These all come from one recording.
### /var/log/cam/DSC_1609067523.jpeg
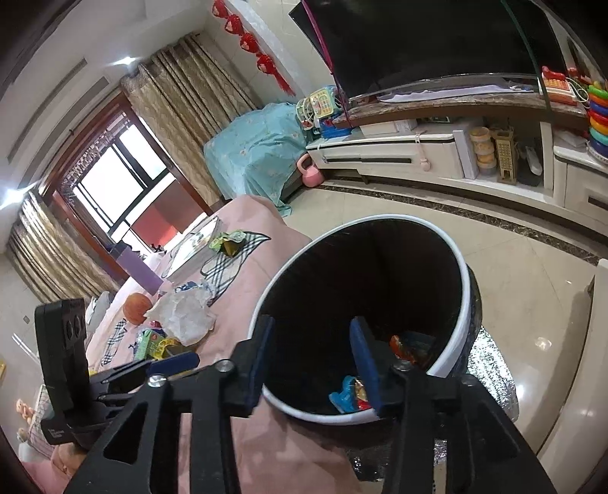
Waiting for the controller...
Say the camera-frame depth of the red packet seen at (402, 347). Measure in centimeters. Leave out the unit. 27.2
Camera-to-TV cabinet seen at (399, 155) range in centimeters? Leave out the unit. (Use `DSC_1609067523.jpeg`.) 96.8
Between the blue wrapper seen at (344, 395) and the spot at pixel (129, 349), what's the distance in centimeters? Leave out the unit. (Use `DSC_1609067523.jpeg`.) 56.2
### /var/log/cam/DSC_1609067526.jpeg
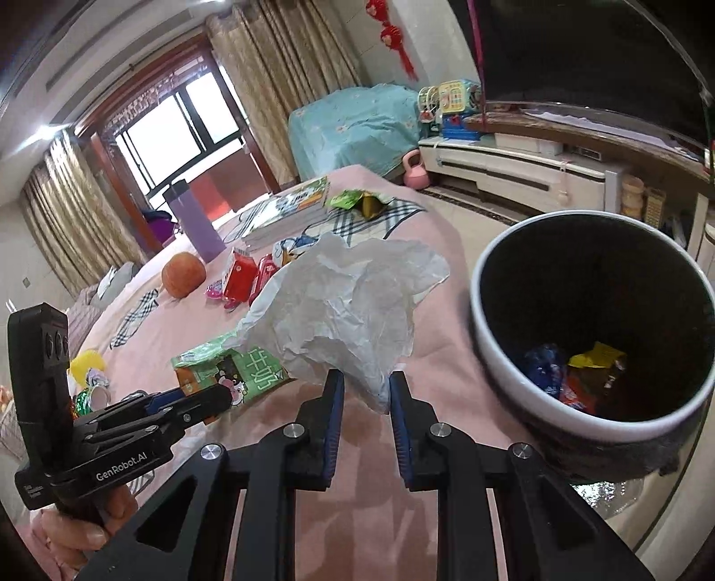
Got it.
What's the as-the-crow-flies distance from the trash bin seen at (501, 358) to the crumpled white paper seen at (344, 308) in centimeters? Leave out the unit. 8.1
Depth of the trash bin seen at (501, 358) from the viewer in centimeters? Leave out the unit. 12.4
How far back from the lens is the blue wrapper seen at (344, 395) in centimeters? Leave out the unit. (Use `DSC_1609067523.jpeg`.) 21.2
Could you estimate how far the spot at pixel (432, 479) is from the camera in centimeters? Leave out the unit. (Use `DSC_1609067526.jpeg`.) 6.4
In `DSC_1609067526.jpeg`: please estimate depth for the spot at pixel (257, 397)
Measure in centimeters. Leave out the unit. 20.0
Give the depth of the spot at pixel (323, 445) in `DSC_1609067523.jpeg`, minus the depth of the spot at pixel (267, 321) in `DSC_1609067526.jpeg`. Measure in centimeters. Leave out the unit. 4.4
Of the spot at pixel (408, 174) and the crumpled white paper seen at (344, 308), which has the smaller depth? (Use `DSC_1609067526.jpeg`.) crumpled white paper seen at (344, 308)
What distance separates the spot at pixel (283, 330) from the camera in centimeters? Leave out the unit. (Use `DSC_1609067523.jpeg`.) 24.8
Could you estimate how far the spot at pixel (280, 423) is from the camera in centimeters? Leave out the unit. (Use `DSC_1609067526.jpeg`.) 17.7
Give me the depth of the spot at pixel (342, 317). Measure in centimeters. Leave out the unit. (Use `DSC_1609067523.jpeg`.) 29.4
